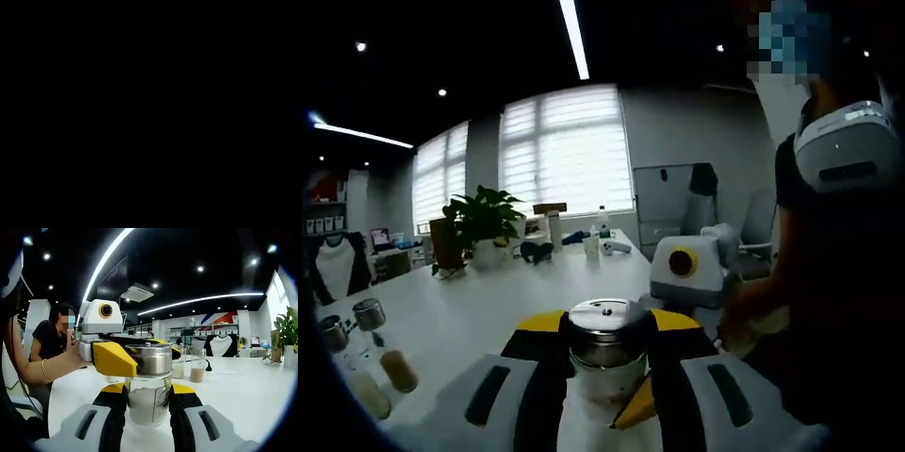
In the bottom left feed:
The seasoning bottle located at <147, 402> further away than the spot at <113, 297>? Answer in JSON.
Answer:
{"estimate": false}
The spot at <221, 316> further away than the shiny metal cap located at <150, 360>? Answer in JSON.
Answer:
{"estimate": true}
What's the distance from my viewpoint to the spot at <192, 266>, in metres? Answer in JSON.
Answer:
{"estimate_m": 1.919}
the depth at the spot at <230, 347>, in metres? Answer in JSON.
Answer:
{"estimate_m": 0.766}
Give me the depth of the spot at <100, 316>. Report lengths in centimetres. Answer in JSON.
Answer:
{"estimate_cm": 15.1}
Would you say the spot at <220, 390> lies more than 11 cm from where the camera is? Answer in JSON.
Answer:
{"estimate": true}
